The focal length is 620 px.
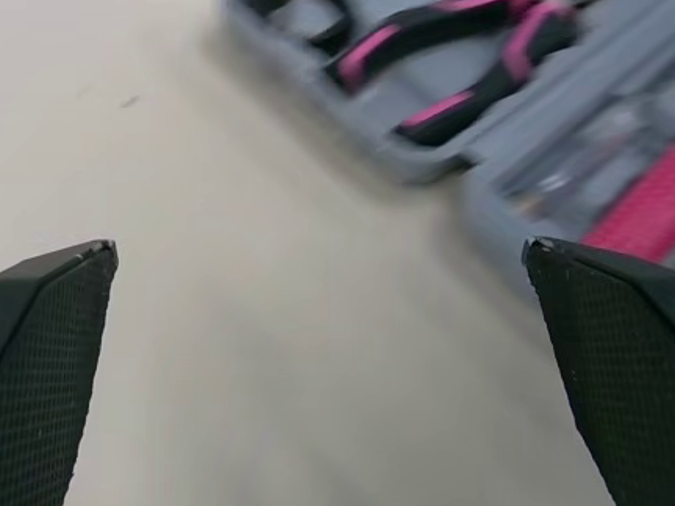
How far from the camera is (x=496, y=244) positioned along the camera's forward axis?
0.19 m

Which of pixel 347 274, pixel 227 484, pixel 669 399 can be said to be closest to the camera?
pixel 669 399

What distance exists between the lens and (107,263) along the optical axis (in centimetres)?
9.6

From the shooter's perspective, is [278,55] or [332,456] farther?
[278,55]

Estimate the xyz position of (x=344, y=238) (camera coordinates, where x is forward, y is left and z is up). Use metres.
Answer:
(0.206, -0.002, 0.005)

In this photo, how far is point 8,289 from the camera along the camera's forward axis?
0.07m

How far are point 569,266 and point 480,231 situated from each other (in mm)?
107

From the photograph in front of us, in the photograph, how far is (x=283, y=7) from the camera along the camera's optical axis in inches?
9.91

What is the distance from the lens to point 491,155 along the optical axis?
0.21 metres

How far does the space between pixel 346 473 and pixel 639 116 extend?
6.56 inches

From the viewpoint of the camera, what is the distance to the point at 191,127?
0.737 ft

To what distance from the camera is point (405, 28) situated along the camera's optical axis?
0.24 m

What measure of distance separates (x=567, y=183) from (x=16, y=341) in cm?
19.0

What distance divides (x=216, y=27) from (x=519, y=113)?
12.9cm

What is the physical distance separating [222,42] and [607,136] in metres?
0.15

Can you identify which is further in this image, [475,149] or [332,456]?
[475,149]

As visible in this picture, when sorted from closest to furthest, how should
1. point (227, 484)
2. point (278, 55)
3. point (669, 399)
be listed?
point (669, 399) → point (227, 484) → point (278, 55)

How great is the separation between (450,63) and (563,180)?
67 mm

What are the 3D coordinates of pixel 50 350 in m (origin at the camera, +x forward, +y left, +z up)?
(0.072, 0.034, -0.012)

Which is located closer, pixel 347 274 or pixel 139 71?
pixel 347 274

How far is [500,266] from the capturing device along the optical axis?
0.658 ft

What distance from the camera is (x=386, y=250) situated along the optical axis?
0.20m

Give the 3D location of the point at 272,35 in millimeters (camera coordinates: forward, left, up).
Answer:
(234, 26, 85)
